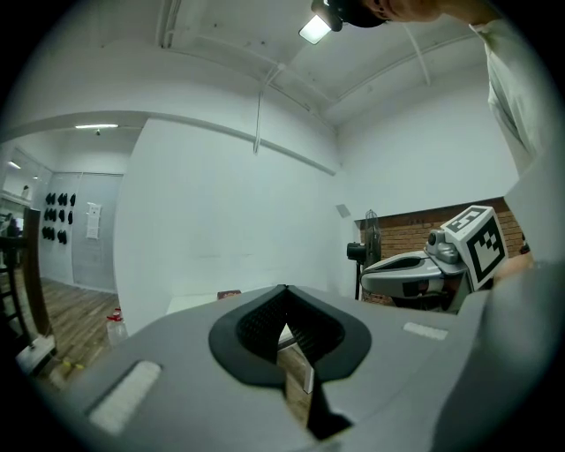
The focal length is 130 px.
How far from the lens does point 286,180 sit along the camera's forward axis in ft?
4.283

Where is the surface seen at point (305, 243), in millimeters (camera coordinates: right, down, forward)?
(226, 195, 1364)

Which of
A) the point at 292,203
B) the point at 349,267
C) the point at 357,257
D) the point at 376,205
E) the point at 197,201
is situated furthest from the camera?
the point at 349,267

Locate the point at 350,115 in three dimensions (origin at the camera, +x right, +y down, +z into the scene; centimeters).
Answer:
(108.3, -177.8, 166.5)

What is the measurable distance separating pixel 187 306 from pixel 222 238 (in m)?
0.507

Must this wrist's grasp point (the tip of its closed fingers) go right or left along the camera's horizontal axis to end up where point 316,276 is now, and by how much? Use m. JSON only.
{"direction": "right", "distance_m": 0.366}

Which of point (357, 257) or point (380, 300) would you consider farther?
point (380, 300)

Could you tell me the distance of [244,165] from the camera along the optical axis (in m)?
1.067

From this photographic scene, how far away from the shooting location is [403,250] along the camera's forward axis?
123.1 cm

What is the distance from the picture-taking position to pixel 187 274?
0.756 m

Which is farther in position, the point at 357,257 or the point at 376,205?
the point at 376,205

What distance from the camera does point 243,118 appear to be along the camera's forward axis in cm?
103.0

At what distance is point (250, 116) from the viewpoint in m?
1.074

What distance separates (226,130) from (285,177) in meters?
0.706

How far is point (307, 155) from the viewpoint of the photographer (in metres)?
1.456

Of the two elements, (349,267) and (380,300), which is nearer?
(380,300)

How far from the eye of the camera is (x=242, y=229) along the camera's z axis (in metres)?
1.012

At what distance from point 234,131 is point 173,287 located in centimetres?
131.1

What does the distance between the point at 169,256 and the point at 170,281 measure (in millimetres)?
167

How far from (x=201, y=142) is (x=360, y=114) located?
7.528ft

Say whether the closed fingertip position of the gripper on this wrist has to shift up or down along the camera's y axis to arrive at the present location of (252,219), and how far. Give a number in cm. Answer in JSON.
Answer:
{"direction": "up", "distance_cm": 9.5}

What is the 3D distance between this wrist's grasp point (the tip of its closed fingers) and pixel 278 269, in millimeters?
1106

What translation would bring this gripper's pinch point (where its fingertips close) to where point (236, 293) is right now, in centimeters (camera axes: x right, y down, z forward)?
(-31.4, 39.7, 67.3)

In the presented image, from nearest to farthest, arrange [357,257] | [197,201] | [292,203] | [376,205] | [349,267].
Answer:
[197,201] → [357,257] → [292,203] → [376,205] → [349,267]

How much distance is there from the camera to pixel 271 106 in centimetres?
122.6

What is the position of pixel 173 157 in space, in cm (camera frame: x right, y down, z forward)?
(-79.8, -48.8, 74.5)

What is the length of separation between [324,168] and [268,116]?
93.2 cm
